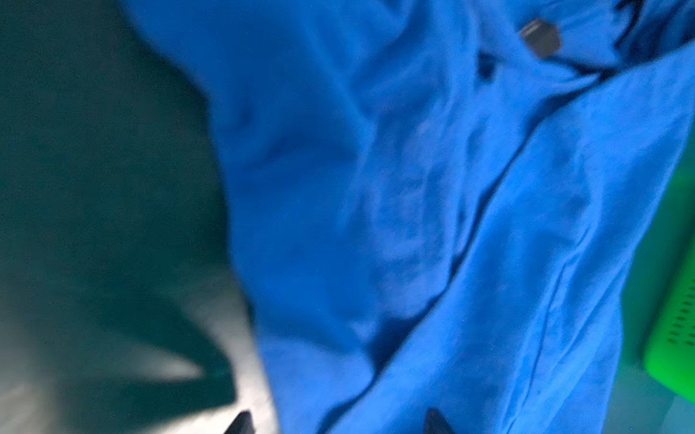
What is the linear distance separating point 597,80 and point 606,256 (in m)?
0.077

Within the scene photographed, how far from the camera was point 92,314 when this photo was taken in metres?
0.074

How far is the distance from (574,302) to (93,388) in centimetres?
19.0

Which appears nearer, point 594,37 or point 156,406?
point 156,406

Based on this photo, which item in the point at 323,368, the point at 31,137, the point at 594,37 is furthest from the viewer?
the point at 594,37

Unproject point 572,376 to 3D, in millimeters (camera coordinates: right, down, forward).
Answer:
(127, 84, 184)

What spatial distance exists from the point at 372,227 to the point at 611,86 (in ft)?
0.387

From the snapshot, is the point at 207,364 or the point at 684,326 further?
the point at 684,326

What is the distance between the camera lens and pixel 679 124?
151 mm

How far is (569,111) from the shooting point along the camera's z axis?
125 millimetres

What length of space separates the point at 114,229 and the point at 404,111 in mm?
77

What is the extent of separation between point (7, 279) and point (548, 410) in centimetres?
23.6

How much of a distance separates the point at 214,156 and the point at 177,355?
51 millimetres

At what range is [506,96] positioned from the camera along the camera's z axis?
11.3cm

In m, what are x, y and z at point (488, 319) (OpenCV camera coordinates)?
(0.057, 0.039, 0.132)

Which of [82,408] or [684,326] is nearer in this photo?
[82,408]

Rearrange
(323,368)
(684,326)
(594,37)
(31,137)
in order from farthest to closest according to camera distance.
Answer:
1. (684,326)
2. (594,37)
3. (323,368)
4. (31,137)

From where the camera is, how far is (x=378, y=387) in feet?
0.387

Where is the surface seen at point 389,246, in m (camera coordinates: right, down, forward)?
(0.013, 0.009, 0.103)

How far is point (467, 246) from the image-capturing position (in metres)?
0.123

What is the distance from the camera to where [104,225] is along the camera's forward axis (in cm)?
7.1

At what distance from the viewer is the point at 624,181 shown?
0.507ft

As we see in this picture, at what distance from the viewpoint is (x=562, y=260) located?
0.135 m
